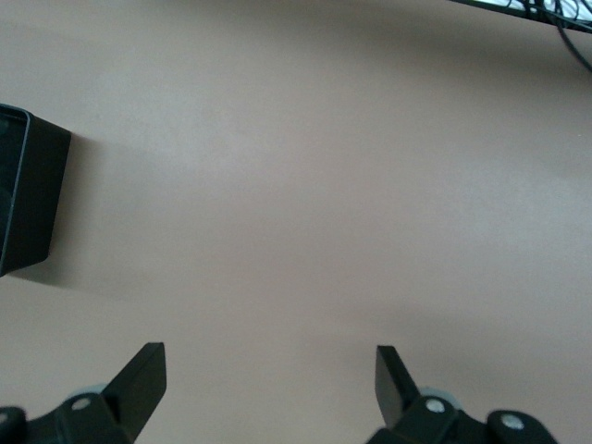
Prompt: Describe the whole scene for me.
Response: A mostly bare, pale beige surface fills the view, with a black open container partly cut off at the left edge. Two black gripper fingers with visible screws reach in from the bottom corners. Some dark cables show against a bright patch at the top right.

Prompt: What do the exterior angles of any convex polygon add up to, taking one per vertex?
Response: They always add up to 360 degrees.

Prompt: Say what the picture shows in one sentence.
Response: A wrist-camera view of two black gripper fingers over a plain light surface, with a black bin at the left and cables in the top-right corner.

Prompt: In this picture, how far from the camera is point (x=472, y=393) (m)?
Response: 0.59

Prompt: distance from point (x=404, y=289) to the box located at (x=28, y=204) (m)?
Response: 0.59

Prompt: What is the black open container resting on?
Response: the pale beige surface

